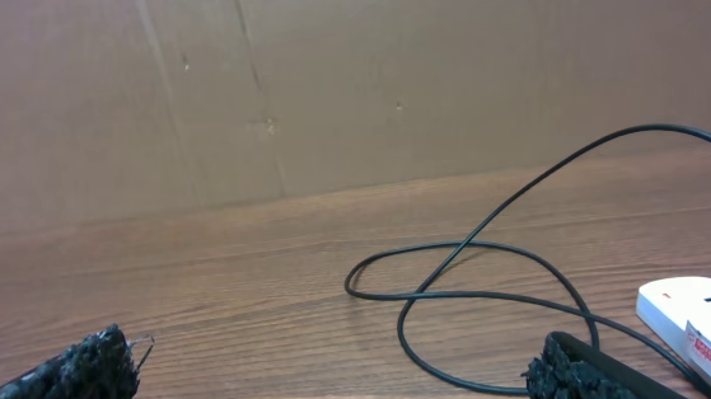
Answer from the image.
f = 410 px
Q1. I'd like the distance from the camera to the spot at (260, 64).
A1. 581 mm.

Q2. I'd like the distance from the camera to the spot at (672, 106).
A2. 576 mm.

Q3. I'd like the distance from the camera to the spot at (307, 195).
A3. 656 mm.

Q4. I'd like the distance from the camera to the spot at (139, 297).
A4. 469 mm.

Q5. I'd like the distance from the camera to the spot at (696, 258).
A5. 379 mm.

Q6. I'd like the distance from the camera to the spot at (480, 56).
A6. 563 mm.

